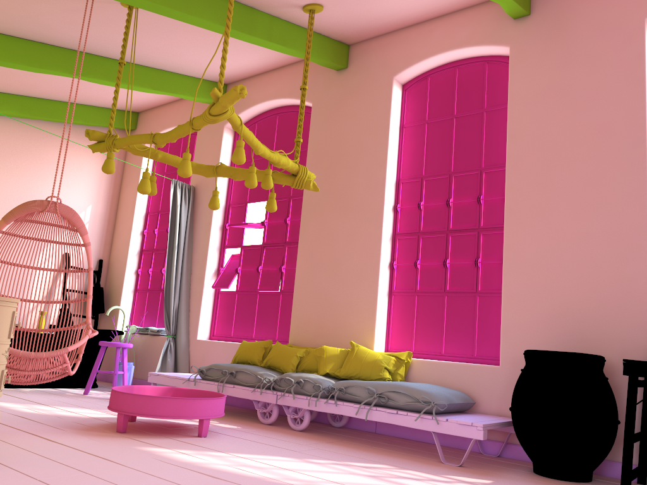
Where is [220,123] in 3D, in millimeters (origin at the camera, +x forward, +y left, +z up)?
(7518, 1386, 1685)

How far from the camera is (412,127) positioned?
19.3 ft

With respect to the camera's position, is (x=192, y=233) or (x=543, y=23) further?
(x=192, y=233)

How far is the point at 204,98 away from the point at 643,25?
4.97m

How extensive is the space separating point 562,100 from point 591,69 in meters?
0.32

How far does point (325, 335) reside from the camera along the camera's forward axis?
5767 mm

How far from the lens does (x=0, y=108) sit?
7206mm

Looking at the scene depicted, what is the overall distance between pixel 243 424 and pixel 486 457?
81.2 inches

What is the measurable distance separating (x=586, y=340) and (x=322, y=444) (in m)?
2.16

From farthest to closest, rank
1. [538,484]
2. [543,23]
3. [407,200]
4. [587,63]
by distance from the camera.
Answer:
[407,200] → [543,23] → [587,63] → [538,484]

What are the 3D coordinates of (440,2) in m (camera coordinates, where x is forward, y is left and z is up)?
(5.33, -1.11, 2.34)

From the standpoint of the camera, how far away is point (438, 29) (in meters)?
5.65

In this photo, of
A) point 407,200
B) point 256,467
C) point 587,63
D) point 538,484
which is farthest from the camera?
point 407,200

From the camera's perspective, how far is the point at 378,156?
5799 mm

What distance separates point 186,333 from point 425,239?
10.9 feet

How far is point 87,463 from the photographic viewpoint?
119 inches

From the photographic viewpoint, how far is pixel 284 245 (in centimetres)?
667

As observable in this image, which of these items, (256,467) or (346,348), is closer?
(256,467)

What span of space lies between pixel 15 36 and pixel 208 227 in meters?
2.95

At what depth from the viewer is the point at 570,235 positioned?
448 centimetres

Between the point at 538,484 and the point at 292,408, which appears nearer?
the point at 538,484

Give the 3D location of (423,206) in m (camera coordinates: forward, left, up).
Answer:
(5.61, -1.00, 0.43)

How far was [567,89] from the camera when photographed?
15.5ft
